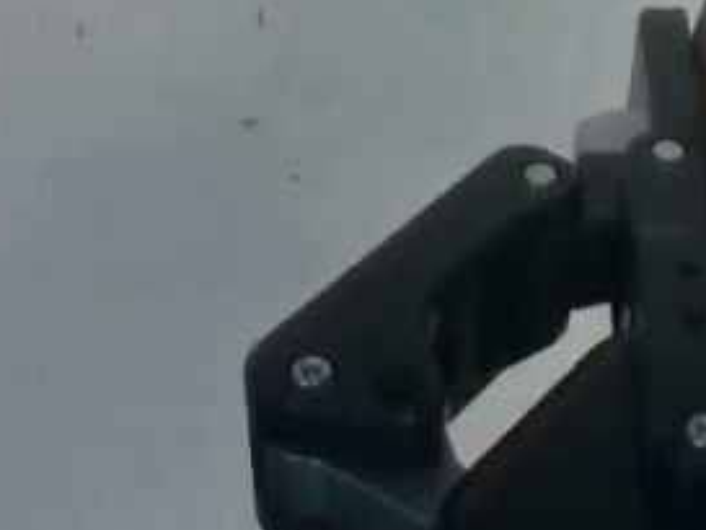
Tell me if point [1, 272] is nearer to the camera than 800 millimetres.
yep
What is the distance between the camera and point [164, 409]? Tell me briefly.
Point [164, 409] lies at roughly 517 millimetres from the camera.
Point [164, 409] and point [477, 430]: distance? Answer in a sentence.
The vector from point [164, 409] to point [477, 430] has a length of 102 millimetres.
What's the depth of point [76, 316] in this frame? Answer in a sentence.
Seen from the camera, point [76, 316] lies at a depth of 497 millimetres.
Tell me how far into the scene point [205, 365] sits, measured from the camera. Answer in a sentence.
Seen from the camera, point [205, 365] lies at a depth of 507 millimetres.
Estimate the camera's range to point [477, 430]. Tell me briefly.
By my estimate, point [477, 430] is 517 millimetres from the camera.
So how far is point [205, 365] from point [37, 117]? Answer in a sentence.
Measured in 3D, the distance from point [205, 365] to point [37, 117] is 97 millimetres.
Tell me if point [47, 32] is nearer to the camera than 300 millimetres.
nope
